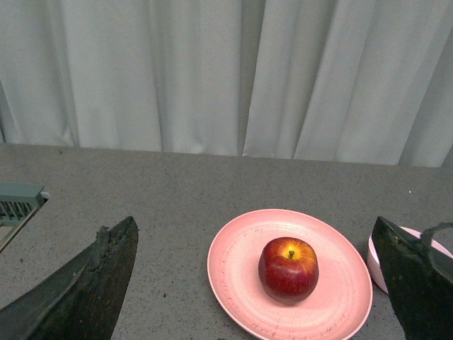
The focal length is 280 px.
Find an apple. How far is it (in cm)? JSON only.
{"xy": [288, 272], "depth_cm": 33.6}
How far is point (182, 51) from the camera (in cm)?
58.1
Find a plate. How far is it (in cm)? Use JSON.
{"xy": [335, 311], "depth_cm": 37.0}
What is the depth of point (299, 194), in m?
0.592
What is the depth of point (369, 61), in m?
0.582
